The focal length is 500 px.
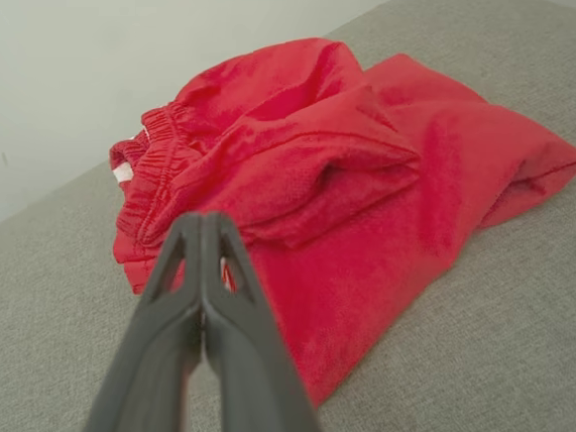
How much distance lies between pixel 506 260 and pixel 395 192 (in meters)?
0.053

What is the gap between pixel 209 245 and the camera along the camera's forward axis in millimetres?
95

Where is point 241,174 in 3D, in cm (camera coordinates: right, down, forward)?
(-2.2, -1.9, 22.6)

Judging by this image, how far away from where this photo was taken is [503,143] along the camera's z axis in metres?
0.227

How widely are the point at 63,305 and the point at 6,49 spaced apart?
363 millimetres

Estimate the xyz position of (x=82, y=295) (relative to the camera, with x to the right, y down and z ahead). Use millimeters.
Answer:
(-128, 50, 298)

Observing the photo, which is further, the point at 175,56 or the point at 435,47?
the point at 175,56

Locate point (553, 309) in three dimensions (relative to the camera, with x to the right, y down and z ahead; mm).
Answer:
(99, 35, 203)

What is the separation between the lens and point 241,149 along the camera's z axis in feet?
0.768

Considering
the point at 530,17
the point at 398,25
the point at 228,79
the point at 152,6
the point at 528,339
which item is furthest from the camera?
the point at 152,6

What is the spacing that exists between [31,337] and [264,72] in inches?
8.42

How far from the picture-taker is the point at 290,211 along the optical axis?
0.224 m

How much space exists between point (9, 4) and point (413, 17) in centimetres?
41.4

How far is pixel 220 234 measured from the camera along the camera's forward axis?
0.100 metres

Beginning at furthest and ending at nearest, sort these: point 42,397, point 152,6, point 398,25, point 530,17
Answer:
point 152,6 > point 398,25 > point 530,17 > point 42,397

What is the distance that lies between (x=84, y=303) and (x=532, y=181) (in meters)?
0.247

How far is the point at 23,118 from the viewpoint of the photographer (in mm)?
553

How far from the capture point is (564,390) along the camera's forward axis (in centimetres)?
18.4

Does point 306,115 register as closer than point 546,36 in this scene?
Yes

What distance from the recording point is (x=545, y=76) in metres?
0.293

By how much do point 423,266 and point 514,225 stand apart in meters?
0.047

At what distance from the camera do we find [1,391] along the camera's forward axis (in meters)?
0.269

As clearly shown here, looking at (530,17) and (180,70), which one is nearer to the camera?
(530,17)
